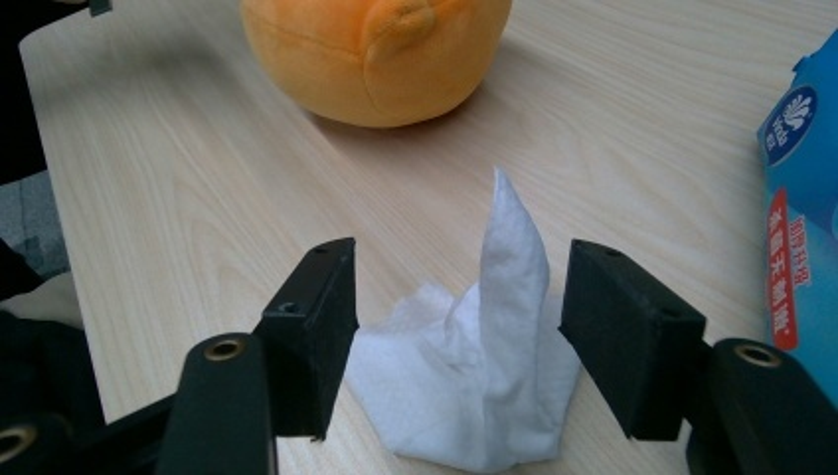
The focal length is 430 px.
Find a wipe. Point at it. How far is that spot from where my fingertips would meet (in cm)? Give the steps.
Where the fingertips would meet: pixel (452, 262), depth ≈ 11.2 cm
Wipe: pixel (463, 369), depth ≈ 15.4 cm
Forward = object depth - fingertip depth = 15.4 - 11.2 = 4.2 cm
Right of the fingertips ≈ 0.7 cm
Down from the fingertips ≈ 4.1 cm
Distance = sqrt(forward^2 + right^2 + down^2) = sqrt(4.2^2 + 0.7^2 + 4.1^2) = 5.9 cm
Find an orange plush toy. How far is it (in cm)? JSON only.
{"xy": [380, 64], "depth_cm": 18.5}
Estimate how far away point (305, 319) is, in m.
0.07
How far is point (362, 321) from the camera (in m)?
0.18
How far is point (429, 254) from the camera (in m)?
0.20
